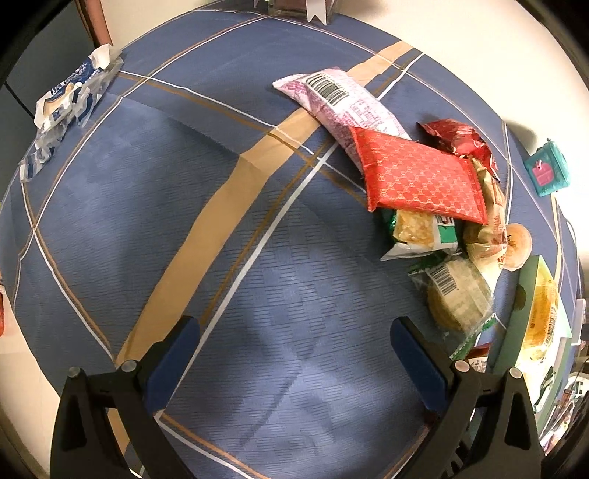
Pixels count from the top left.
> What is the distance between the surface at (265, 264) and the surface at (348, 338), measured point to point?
roughly 69 mm
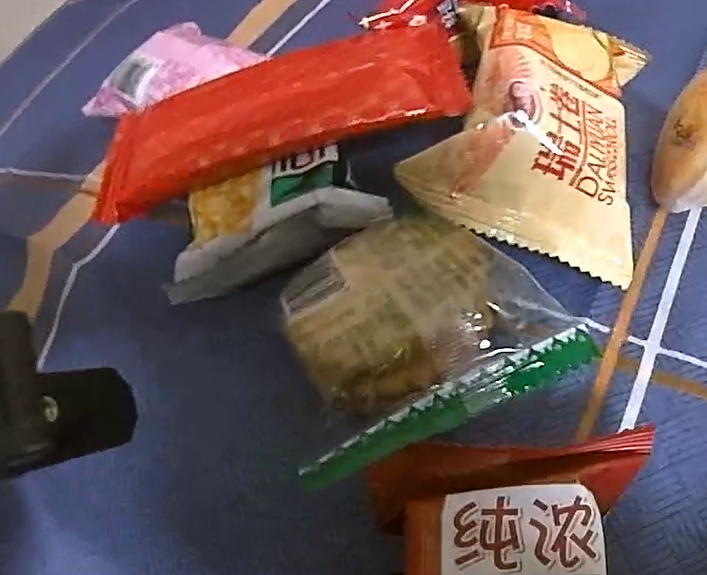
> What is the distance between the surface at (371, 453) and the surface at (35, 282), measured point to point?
roughly 186 mm
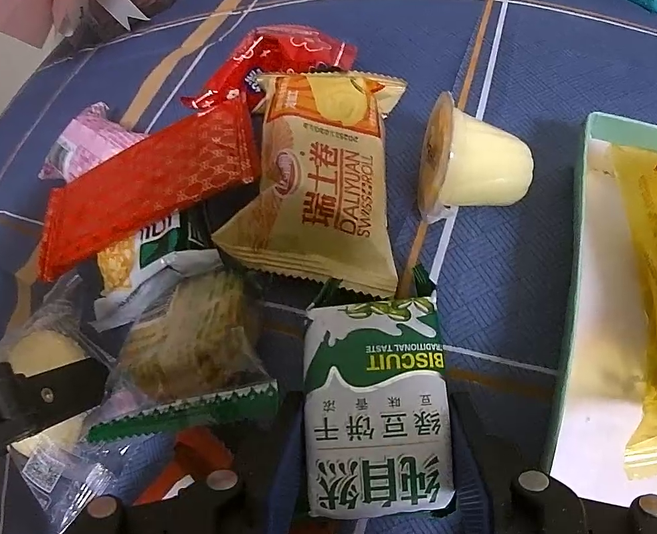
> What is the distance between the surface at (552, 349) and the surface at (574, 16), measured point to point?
roughly 213 mm
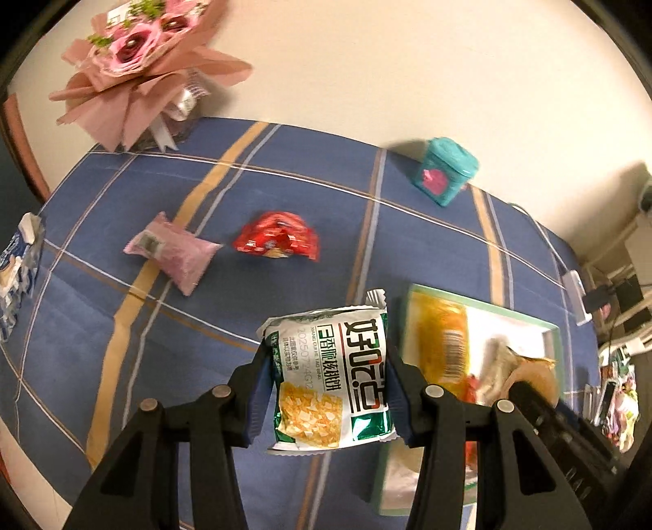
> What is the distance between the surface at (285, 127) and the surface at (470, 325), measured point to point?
roughly 441 mm
